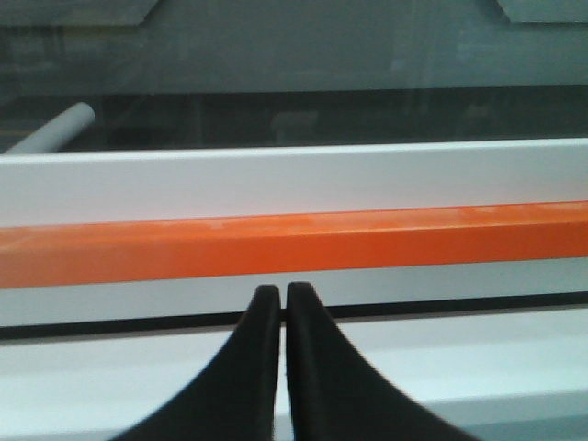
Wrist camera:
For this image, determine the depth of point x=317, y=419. 6.3 centimeters.
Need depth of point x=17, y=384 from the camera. 24.2 centimeters.
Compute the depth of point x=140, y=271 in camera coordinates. 23.5 centimeters.
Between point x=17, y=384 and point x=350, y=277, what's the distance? 18.8 centimeters.
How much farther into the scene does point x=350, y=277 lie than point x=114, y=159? 4.1 centimeters.
